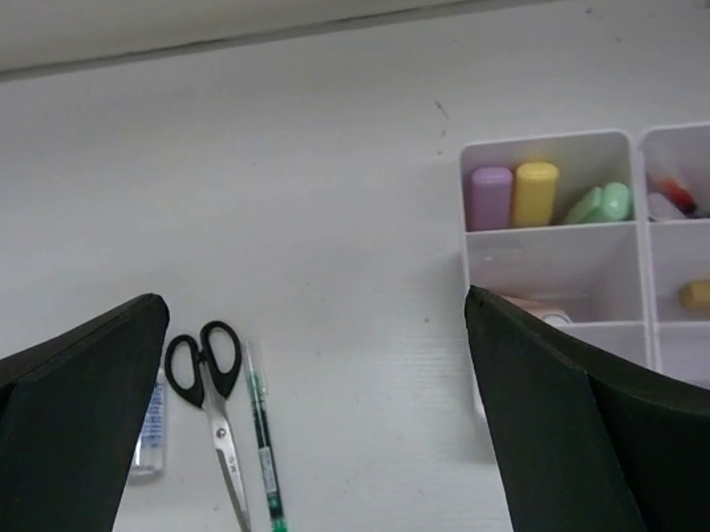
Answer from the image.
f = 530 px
To move the organizer at pixel (617, 276) closer to the middle of the picture, which way would it have to go, right or left?
Options: right | left
left
If this photo were printed on thin paper and viewed from the printed side, on which side would the organizer at pixel (617, 276) be: left or right?
Options: right | left
right
From the camera's view, if the gripper moved a little rightward, would the space between it and the green pen at pixel (252, 369) get smaller or larger?
Options: larger | smaller
larger
